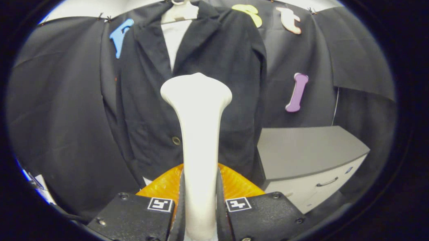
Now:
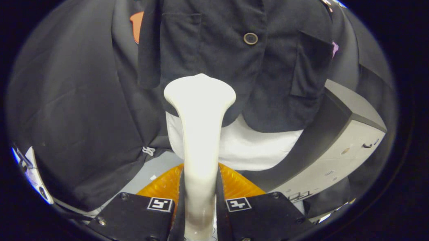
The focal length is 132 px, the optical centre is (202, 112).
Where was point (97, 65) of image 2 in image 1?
[93, 123]
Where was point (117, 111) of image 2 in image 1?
[112, 160]
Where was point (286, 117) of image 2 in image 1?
hidden
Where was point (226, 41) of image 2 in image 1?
[159, 143]
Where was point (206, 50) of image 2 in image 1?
[149, 148]
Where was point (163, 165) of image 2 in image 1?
hidden
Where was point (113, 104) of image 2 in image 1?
[109, 155]
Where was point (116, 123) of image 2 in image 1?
[112, 170]
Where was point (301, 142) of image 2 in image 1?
hidden
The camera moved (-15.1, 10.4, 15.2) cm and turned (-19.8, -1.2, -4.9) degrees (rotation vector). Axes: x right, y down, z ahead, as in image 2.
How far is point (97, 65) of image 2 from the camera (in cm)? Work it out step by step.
Same point in image 1: (93, 123)
Lens distortion: too large to triangulate
Depth: about 55.4 cm
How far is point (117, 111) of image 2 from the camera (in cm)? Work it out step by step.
Same point in image 1: (112, 160)
Lens distortion: too large to triangulate
Depth: about 83.4 cm
